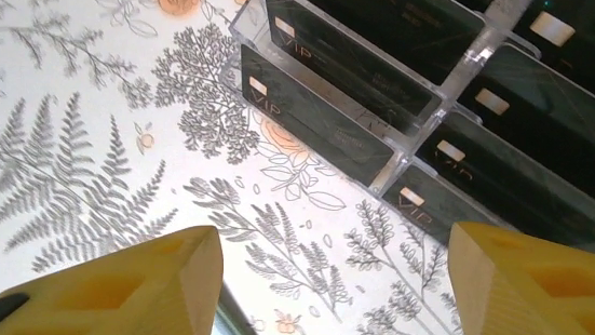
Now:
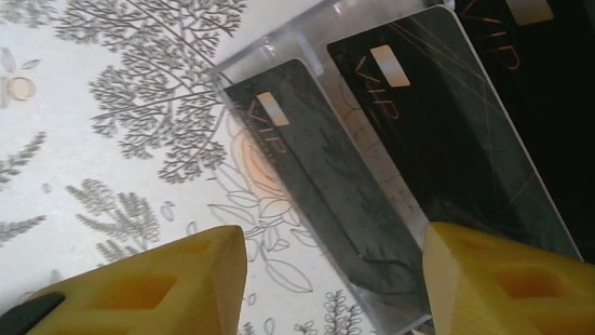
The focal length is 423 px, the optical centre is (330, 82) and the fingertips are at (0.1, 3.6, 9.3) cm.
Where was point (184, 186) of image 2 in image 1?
[243, 163]
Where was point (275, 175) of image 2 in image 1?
[292, 136]
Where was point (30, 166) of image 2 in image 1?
[163, 181]
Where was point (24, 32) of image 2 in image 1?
[141, 111]
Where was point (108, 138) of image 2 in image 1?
[195, 151]
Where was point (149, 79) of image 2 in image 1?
[205, 109]
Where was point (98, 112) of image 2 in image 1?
[186, 138]
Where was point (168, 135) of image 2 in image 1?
[225, 137]
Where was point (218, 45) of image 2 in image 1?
[235, 77]
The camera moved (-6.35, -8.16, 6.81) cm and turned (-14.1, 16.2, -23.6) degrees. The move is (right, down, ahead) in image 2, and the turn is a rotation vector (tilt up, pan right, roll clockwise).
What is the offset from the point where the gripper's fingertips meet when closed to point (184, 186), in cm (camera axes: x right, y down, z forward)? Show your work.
In image 1: (243, 163)
Lens distortion: small
With the camera's turn undone = (243, 163) rotated by (14.1, -16.2, 23.6) degrees = (104, -9)
Disparity in y = -9 - 186 = -195 px
Pixels from centre = -9 - 82 = -91 px
Depth = (focal length × move down - pixels from centre × move ahead) / disparity = (423 × (-8.16) - (-91) × 6.81) / (-195) = (-3451.68 - (-619.71)) / (-195) = -2831.97 / (-195) = 14.5 cm
Right of the camera = (x - centre x) × depth / focal length = (184 - 330) × 14.5 / 423 = -5.0 cm
Down from the camera = (y - centre y) × depth / focal length = (186 - 82) × 14.5 / 423 = 3.6 cm
From the fingertips = (right, down, depth) - fingertips = (-5.0, 3.6, 14.5) - (0.1, 3.6, 9.3) = (-5.1, 0.0, 5.2) cm
Between the fingers? no
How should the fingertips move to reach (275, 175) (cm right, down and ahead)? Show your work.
In image 1: (292, 136)
Lens distortion: small
With the camera's turn undone = (292, 136) rotated by (14.1, -16.2, 23.6) degrees = (169, -14)
Disparity in y = -14 - 175 = -189 px
Pixels from centre = -14 - 82 = -96 px
Depth = (focal length × move down - pixels from centre × move ahead) / disparity = (423 × (-8.16) - (-96) × 6.81) / (-189) = (-3451.68 - (-653.76)) / (-189) = -2797.92 / (-189) = 14.8 cm
Right of the camera = (x - centre x) × depth / focal length = (275 - 330) × 14.8 / 423 = -1.9 cm
Down from the camera = (y - centre y) × depth / focal length = (175 - 82) × 14.8 / 423 = 3.3 cm
From the fingertips = (right, down, depth) - fingertips = (-1.9, 3.3, 14.8) - (0.1, 3.6, 9.3) = (-2.0, -0.3, 5.5) cm
Between the fingers? no
